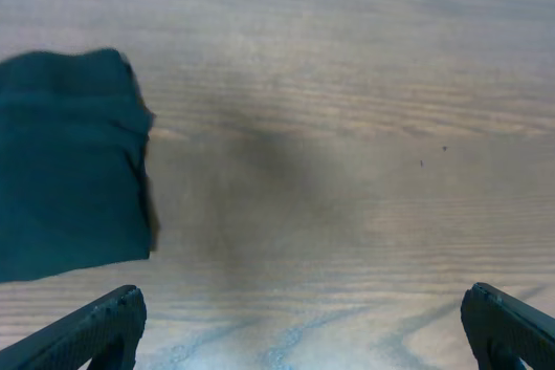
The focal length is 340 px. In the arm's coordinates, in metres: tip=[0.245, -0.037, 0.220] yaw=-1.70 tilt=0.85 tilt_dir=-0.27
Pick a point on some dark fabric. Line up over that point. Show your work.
Dark fabric: at (59, 117)
Where the gripper would land: (262, 312)
Error right in the picture ≈ -0.192 m
Error up in the picture ≈ 0.157 m
Picture right, in the arm's axes = (cos(yaw), sin(yaw)) = (cos(-1.70), sin(-1.70)) = (-0.129, -0.992)
Picture up, in the arm's axes = (-sin(yaw), cos(yaw)) = (0.992, -0.129)
Move = error right · picture right + error up · picture up = -0.192 · (-0.129, -0.992) + 0.157 · (0.992, -0.129) = (0.181, 0.170) m
New position = tip + move = (0.245, -0.037) + (0.181, 0.170) = (0.426, 0.133) m
Length of the move = √(0.181² + 0.170²) = 0.248 m
Lined up before the move (within 0.02 m)? 0.248 ≥ 0.02, so no
